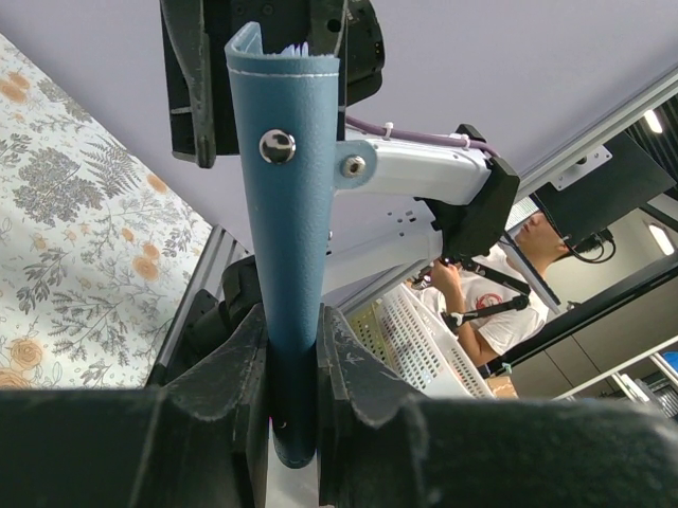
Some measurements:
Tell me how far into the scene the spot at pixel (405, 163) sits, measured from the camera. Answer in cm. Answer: approximately 42.7 centimetres
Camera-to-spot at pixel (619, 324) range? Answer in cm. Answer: approximately 428.9 centimetres
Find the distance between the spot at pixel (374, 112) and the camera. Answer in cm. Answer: approximately 75.9 centimetres
